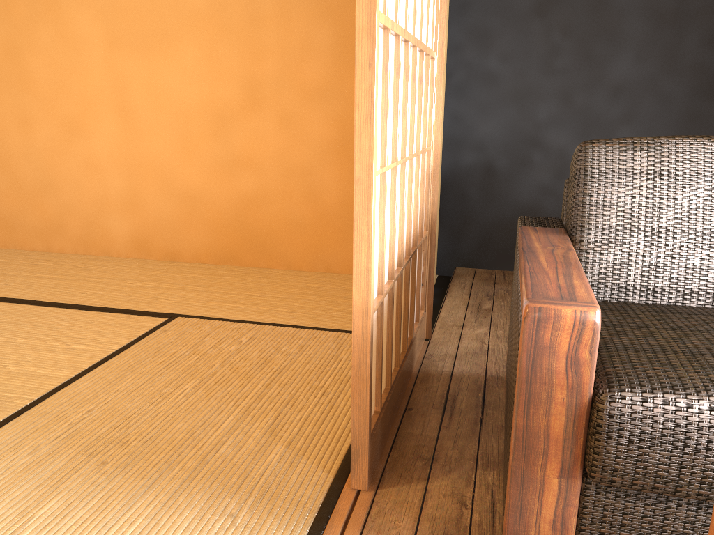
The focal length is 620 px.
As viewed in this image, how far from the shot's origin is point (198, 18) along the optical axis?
303cm

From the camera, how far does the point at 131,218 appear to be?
11.2 feet

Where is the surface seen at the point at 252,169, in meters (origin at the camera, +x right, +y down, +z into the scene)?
(-0.54, -0.56, 3.17)

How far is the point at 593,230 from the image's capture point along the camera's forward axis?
153cm

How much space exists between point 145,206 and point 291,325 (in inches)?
55.9

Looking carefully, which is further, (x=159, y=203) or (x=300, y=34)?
(x=159, y=203)

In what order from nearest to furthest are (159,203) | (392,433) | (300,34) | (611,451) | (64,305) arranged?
(611,451) → (392,433) → (64,305) → (300,34) → (159,203)

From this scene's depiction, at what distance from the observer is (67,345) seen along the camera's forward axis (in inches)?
86.9

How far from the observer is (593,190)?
154 cm

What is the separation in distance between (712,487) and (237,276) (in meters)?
2.46

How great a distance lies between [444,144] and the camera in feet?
10.5

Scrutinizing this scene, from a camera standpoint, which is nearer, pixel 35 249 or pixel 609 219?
pixel 609 219

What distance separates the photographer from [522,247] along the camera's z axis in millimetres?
1419

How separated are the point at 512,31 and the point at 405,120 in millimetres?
1743

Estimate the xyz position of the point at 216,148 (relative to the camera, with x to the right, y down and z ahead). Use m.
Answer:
(-0.72, -0.68, 3.18)

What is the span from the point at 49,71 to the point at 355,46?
2.78 metres

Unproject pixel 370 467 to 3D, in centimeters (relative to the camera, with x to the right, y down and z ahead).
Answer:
(3, 42, 140)

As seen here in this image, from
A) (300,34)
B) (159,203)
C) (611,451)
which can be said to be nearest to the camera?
(611,451)

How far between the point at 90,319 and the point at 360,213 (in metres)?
1.67

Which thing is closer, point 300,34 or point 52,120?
point 300,34

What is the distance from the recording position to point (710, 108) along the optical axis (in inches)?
113

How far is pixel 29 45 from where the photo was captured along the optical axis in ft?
10.8

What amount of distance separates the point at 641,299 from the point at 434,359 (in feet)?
2.59
